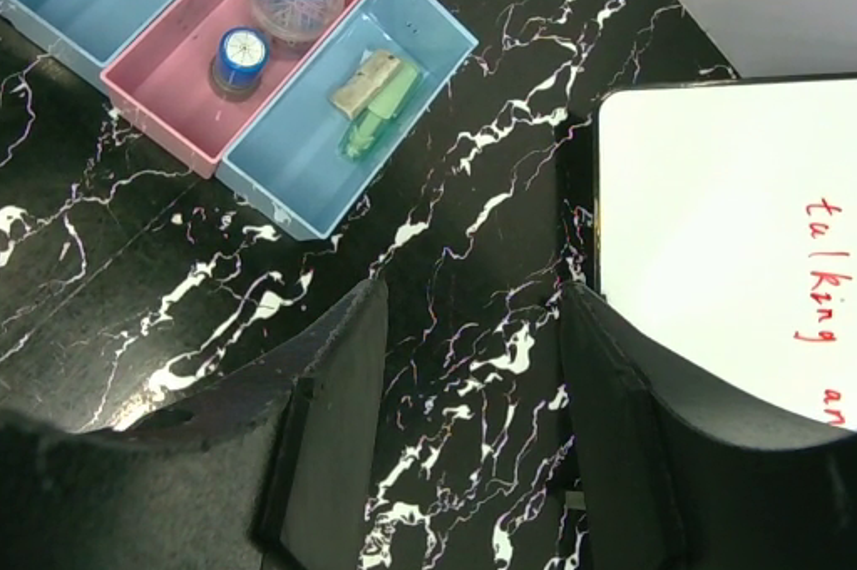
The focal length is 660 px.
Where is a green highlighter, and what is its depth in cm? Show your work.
Location: (367, 129)
Opposite edges: (345, 156), (415, 71)
Size in the image = √((415 - 345)² + (156 - 71)²) = 110 px
True size ≈ 8.0 cm
Distance = focal length · true size / size in the image = 660 · 8.0 / 110 = 48.0 cm
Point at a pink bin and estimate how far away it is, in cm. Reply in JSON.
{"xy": [159, 79], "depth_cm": 41.7}
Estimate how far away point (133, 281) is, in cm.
40.3
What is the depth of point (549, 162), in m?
0.535
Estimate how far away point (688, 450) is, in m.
0.060
